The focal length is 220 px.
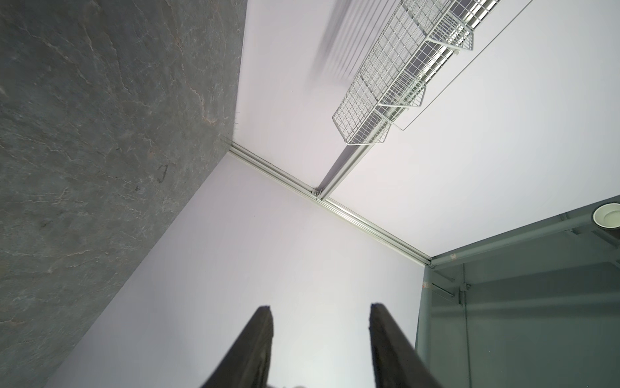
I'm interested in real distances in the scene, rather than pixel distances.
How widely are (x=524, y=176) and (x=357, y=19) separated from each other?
531 millimetres

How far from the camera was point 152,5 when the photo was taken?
0.27m

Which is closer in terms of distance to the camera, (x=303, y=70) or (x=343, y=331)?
(x=303, y=70)

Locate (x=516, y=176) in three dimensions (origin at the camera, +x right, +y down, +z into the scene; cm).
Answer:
(51.8, -4.1, 54.4)

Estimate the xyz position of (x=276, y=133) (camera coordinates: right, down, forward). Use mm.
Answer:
(-111, -192, 758)

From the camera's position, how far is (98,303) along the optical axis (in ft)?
1.62

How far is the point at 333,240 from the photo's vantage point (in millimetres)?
882

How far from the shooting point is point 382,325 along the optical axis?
0.08m

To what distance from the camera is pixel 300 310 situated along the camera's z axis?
74.3 centimetres

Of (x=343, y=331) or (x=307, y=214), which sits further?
(x=307, y=214)

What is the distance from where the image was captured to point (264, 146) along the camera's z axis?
32.48 inches

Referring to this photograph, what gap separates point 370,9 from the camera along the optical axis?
42.8 centimetres

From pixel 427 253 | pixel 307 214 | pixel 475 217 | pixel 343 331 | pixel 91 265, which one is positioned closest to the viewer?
pixel 91 265

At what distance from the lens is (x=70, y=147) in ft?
0.85

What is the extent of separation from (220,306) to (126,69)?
1.957 ft

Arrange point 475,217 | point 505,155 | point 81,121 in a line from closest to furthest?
point 81,121 → point 505,155 → point 475,217

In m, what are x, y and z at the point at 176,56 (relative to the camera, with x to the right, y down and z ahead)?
(-0.200, -0.193, 0.341)

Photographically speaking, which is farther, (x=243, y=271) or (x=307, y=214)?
(x=307, y=214)

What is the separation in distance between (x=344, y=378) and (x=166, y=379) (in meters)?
0.50

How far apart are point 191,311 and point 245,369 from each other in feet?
2.30

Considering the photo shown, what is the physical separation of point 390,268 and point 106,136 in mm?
937

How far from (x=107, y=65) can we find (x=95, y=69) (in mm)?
14

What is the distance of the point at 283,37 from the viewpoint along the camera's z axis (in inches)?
20.31
